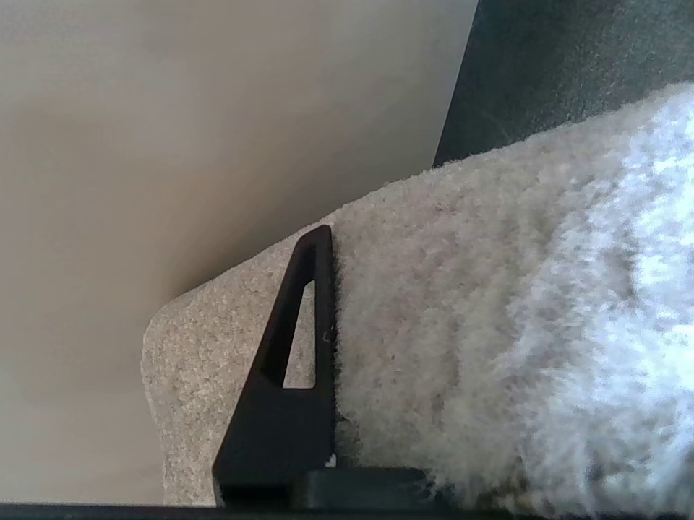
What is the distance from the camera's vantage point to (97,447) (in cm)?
23.7

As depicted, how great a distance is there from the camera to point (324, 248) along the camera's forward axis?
10.8cm

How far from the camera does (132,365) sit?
8.37 inches

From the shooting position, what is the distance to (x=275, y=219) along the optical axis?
201mm

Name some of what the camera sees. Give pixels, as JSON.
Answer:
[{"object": "backing", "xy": [196, 374]}]

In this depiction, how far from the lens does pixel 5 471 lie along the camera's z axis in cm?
21.8
